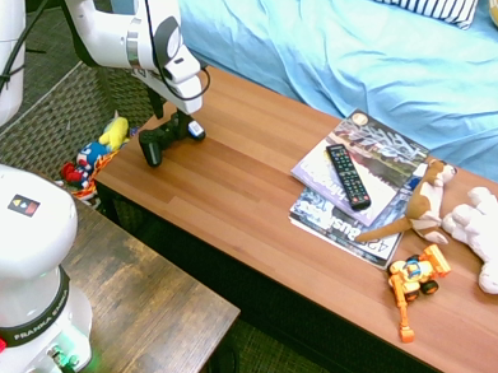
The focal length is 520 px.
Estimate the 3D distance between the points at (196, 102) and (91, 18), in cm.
29.1
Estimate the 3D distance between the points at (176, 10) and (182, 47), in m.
0.088
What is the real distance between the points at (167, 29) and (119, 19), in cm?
9.1
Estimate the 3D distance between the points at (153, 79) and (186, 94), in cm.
12.1
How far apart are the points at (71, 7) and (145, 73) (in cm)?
33.5
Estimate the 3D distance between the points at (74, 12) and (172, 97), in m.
0.317
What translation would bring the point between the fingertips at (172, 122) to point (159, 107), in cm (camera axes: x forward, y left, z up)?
0.7, 3.0, 3.5
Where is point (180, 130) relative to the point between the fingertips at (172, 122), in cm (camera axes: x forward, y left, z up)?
-4.2, -2.2, -1.6
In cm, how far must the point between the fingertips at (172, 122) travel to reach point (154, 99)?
6.7
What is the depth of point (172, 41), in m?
0.931
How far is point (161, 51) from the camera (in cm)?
91.3
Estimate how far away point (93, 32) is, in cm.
89.7
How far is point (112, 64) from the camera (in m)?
0.941
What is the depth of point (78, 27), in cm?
86.8
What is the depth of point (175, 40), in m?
0.944
